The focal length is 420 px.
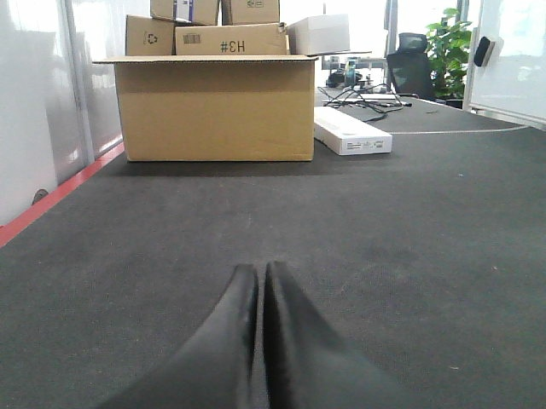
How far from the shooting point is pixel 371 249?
566 millimetres

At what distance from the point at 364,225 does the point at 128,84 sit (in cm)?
62.8

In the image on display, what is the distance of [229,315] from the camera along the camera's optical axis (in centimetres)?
8.6

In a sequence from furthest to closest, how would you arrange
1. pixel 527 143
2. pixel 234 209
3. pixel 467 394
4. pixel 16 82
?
pixel 527 143 > pixel 16 82 > pixel 234 209 > pixel 467 394

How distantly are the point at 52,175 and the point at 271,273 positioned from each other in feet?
2.98

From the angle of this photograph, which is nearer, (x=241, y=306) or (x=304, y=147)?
(x=241, y=306)

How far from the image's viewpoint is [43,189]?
2.798 ft

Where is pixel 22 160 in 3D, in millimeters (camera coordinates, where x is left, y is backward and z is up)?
(449, -781, 46)

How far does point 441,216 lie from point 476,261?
148mm

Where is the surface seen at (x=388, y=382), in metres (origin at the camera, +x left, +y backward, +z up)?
(-0.019, -0.064, -0.030)

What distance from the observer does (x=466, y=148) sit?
3.684 feet

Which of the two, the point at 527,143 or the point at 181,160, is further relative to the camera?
the point at 527,143

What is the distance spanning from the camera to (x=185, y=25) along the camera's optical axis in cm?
100.8

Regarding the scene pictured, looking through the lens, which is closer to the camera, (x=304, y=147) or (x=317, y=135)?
(x=304, y=147)

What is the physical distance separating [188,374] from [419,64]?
3663 mm

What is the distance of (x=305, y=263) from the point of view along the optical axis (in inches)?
20.84

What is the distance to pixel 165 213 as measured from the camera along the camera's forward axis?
0.70 meters

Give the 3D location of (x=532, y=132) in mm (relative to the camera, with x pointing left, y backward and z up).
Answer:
(-801, -1279, 160)

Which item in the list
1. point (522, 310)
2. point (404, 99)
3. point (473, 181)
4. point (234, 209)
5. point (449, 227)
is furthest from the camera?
point (404, 99)

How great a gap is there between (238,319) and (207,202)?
67.7cm

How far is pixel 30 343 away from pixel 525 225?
66.1 centimetres

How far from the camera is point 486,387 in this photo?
336mm

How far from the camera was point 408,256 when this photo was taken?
0.55 metres
